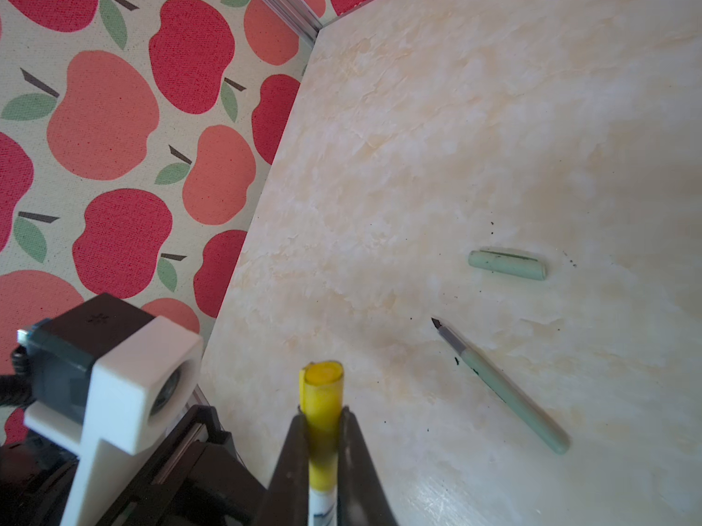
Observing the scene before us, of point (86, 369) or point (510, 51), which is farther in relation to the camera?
point (510, 51)

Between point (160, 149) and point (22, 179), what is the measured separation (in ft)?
0.644

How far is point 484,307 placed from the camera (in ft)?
0.924

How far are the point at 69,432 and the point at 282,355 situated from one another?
0.344 metres

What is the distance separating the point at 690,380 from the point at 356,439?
225mm

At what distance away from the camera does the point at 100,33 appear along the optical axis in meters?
0.435

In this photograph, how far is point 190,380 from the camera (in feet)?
0.398

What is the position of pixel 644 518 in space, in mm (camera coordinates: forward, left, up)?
(198, -163, -135)

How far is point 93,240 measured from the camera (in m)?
0.479

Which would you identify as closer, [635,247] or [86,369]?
[86,369]

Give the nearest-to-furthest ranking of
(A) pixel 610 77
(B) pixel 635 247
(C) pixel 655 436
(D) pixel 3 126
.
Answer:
(C) pixel 655 436
(B) pixel 635 247
(A) pixel 610 77
(D) pixel 3 126

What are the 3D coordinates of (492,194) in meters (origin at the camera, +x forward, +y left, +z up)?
(0.302, -0.129, 0.061)

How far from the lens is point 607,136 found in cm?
25.5

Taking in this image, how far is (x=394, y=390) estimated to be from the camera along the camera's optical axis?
0.315 m

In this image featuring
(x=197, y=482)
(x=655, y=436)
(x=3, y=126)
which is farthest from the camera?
(x=3, y=126)

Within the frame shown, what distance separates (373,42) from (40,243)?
1.954 feet

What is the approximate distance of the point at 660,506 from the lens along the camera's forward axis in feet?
0.641

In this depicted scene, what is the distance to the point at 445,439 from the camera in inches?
10.81

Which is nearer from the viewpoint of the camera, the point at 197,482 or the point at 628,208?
the point at 197,482

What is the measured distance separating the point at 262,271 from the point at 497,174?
14.86 inches

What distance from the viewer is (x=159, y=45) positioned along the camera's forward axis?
49.2cm

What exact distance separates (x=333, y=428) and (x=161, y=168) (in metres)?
0.590

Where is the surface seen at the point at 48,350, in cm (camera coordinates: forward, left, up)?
(9.2, 9.8, -2.7)
